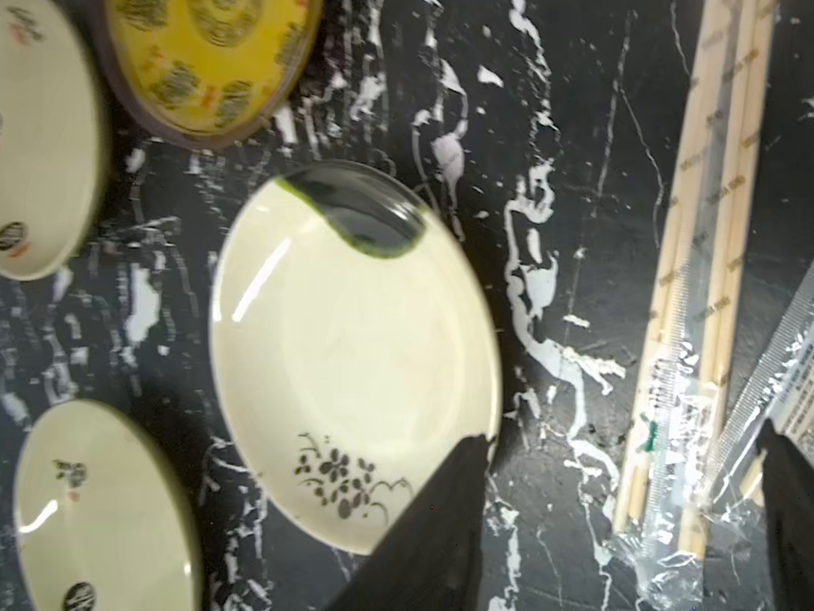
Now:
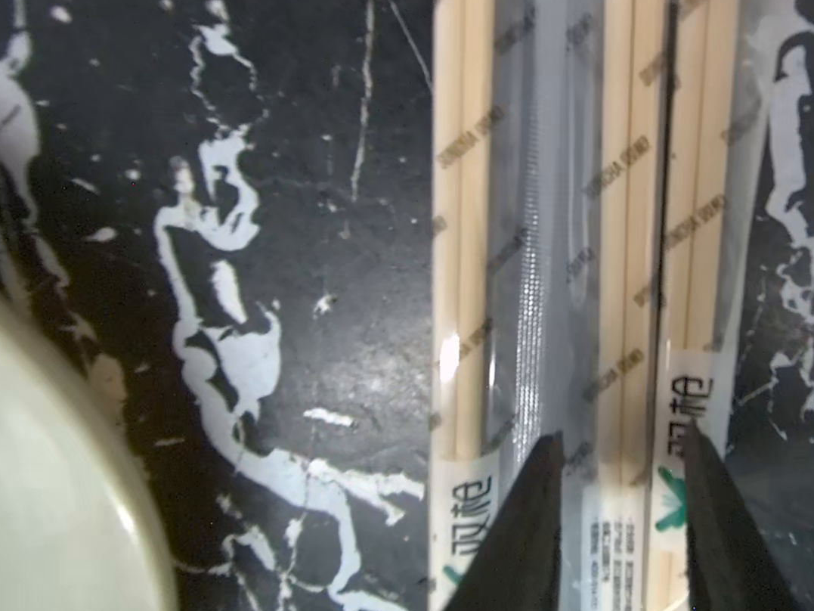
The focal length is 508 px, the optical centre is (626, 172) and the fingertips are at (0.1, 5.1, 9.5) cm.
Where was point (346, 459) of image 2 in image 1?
[584, 348]
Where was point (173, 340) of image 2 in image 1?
[505, 272]
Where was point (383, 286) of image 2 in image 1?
[610, 244]
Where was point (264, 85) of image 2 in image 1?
[562, 138]
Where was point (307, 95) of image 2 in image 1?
[581, 142]
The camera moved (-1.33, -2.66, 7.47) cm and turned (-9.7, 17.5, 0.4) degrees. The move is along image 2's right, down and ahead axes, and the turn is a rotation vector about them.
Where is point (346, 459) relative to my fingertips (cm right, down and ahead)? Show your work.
Match in image 1: (584, 348)
Lens distortion: small
Corrected for the turn = (584, 348) rotated by (9.7, -17.5, -0.4) degrees = (425, 266)
Shift in y = 266 - 459 = -193 px
Pixels from centre = 266 - 172 = 94 px
Depth = (focal length * move down - pixels from centre * move ahead) / shift = (508 * (-2.66) - 94 * 7.47) / (-193) = (-1351.28 - 702.18) / (-193) = -2053.46 / (-193) = 10.6 cm
Right of the camera ~ -5.8 cm
Down from the camera ~ 5.6 cm
From the fingertips = (right, down, depth) - fingertips = (-5.8, 5.6, 10.6) - (0.1, 5.1, 9.5) = (-5.9, 0.5, 1.1) cm
If I closed now, would that point be between the fingertips? no
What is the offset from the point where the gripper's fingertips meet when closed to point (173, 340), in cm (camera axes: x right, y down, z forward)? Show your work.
Match in image 1: (505, 272)
Lens distortion: small
Corrected for the turn = (505, 272) rotated by (9.7, -17.5, -0.4) degrees = (327, 193)
Shift in x = 327 - 173 = 154 px
Pixels from centre = 327 - 626 = -299 px
Depth = (focal length * move right - pixels from centre * move ahead) / shift = (508 * (-1.33) - (-299) * 7.47) / 154 = (-675.64 - (-2233.53)) / 154 = 1557.89 / 154 = 10.1 cm
Right of the camera ~ -9.0 cm
Down from the camera ~ 3.1 cm
From the fingertips = (right, down, depth) - fingertips = (-9.0, 3.1, 10.1) - (0.1, 5.1, 9.5) = (-9.1, -2.0, 0.6) cm
If I closed now, would that point be between the fingertips? no
